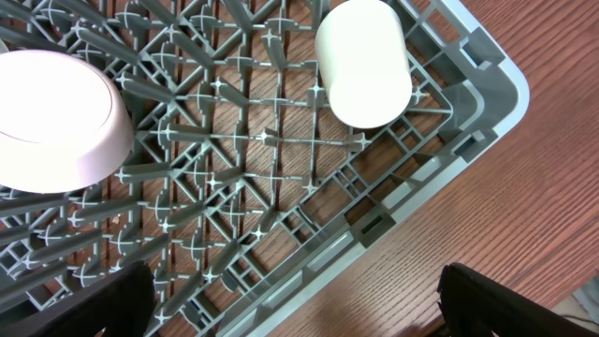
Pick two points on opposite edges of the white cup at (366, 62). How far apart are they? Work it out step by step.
Real size ≈ 6.1 cm
Opposite edges: (320, 72), (406, 54)
Size in pixels = sqrt((406 - 320)^2 + (72 - 54)^2) = 88 px
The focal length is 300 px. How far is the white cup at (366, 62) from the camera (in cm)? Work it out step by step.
Depth = focal length * real size / size in pixels = 300 * 6.1 / 88 = 20.8 cm
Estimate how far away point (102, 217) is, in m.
0.266
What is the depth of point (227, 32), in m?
0.315
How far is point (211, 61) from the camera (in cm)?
30.4
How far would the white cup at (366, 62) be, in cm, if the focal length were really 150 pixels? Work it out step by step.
Depth = focal length * real size / size in pixels = 150 * 6.1 / 88 = 10.4 cm
